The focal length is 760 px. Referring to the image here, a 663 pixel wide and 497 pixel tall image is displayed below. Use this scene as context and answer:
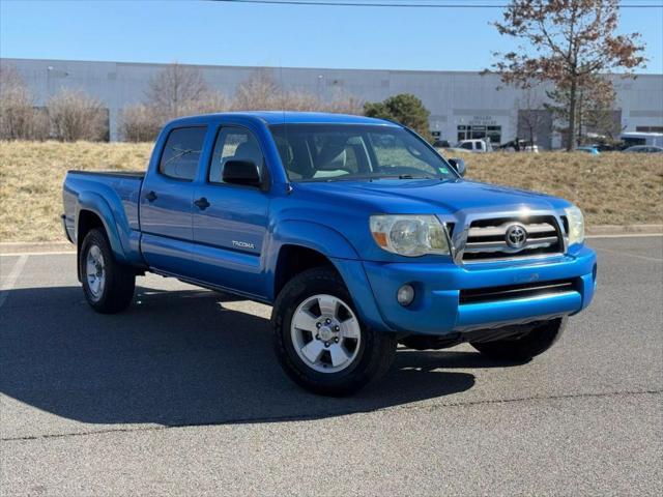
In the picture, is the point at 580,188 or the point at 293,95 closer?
the point at 580,188

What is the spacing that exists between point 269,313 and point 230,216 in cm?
226

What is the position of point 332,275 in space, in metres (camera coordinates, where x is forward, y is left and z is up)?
(4.96, 0.00, -0.18)

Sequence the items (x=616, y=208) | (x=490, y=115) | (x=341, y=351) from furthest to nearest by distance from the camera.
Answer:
1. (x=490, y=115)
2. (x=616, y=208)
3. (x=341, y=351)

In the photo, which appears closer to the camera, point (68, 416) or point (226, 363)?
point (68, 416)

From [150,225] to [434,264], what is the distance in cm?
316

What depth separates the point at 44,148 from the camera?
21062mm

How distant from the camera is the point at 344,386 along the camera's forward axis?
4.96 m

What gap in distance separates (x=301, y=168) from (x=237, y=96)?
136 ft

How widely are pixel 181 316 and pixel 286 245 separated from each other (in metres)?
2.86

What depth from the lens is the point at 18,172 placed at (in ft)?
59.1

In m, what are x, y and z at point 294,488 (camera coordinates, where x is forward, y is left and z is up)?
(3.74, 0.18, -1.18)

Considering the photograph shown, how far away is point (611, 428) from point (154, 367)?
3288mm

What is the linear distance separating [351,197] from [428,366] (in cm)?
172

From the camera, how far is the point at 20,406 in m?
4.90

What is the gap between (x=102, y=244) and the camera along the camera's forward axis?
7543 millimetres

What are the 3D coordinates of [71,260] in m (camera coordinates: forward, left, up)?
(11.80, 4.01, -0.18)

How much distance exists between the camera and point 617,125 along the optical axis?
6662 cm

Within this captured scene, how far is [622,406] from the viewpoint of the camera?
4.97 m

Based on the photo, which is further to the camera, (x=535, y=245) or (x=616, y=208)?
(x=616, y=208)

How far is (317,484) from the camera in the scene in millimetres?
3793

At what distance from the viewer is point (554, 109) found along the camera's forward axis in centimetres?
4781

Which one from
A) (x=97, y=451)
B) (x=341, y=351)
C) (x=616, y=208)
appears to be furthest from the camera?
(x=616, y=208)
